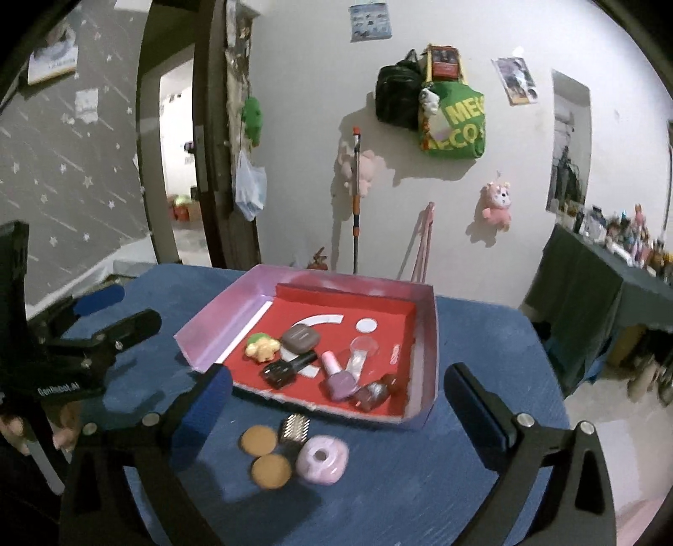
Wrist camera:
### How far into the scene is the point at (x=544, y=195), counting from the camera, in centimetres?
98.9

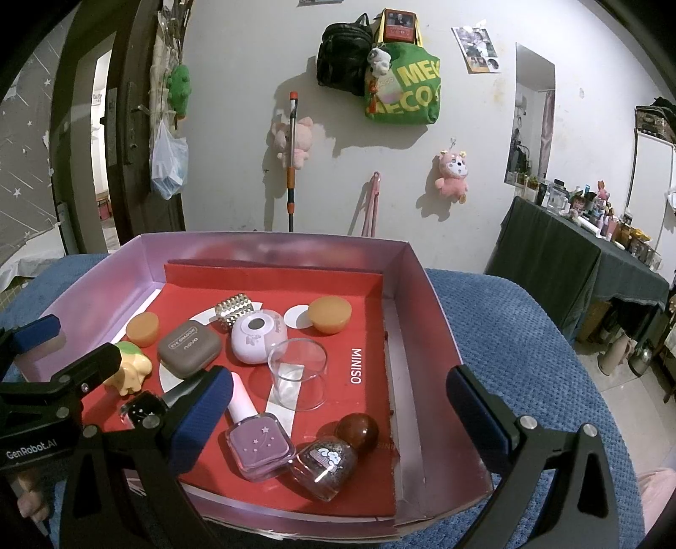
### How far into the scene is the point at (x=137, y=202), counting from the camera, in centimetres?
59.0

